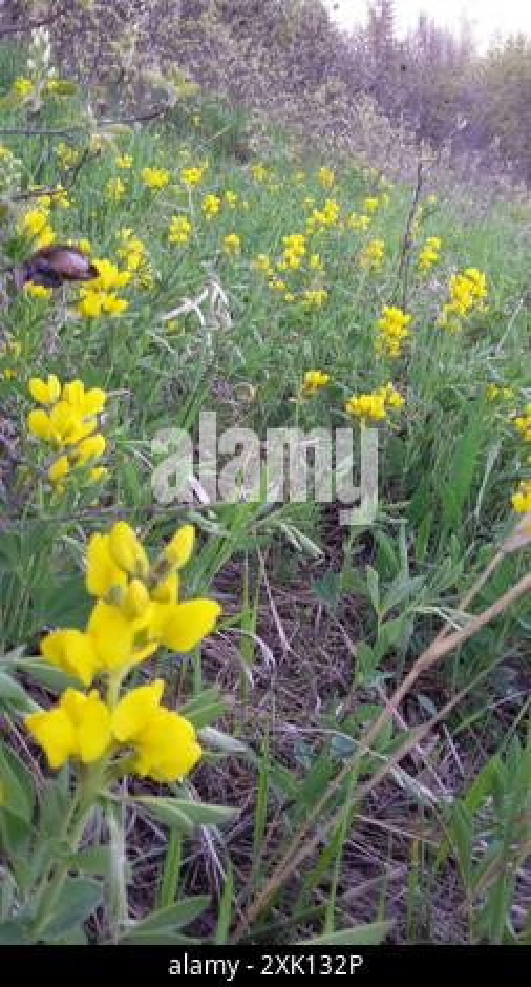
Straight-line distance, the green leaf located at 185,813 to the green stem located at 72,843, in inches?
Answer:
Around 1.7 inches.
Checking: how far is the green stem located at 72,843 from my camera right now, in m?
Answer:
Around 0.446 meters.
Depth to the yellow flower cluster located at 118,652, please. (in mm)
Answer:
Around 428 millimeters.
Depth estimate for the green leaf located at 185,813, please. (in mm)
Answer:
Around 470 millimeters.
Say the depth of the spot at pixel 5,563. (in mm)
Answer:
Around 670 millimeters.
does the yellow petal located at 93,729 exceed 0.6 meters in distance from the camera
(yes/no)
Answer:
No.
